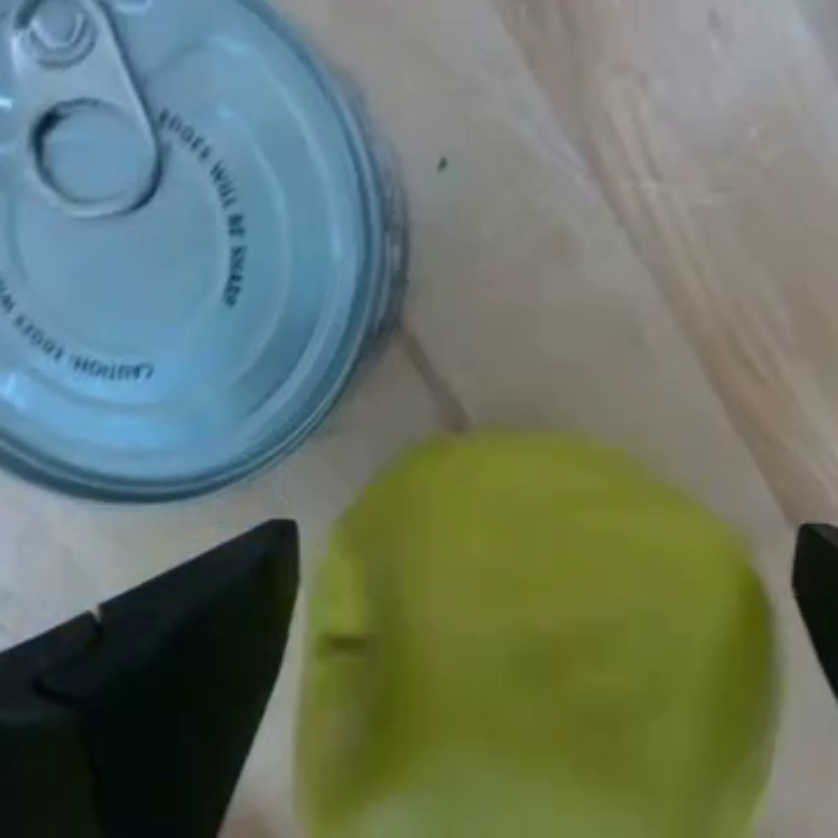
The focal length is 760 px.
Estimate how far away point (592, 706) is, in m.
0.095
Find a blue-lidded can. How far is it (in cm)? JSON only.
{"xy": [117, 201], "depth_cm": 11.5}
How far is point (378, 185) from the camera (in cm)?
11.4
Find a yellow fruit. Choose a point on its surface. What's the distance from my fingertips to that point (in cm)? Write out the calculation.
Where the fingertips would meet: at (550, 551), depth ≈ 10.9 cm
Yellow fruit: at (541, 697), depth ≈ 9.5 cm
Ahead = object depth - fingertip depth = 9.5 - 10.9 = -1.4 cm
Right of the fingertips ≈ -0.2 cm
Down from the fingertips ≈ 1.6 cm
Total distance = sqrt(ahead^2 + right^2 + down^2) = sqrt((-1.4)^2 + (-0.2)^2 + 1.6^2) = 2.1 cm
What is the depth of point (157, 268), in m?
0.118
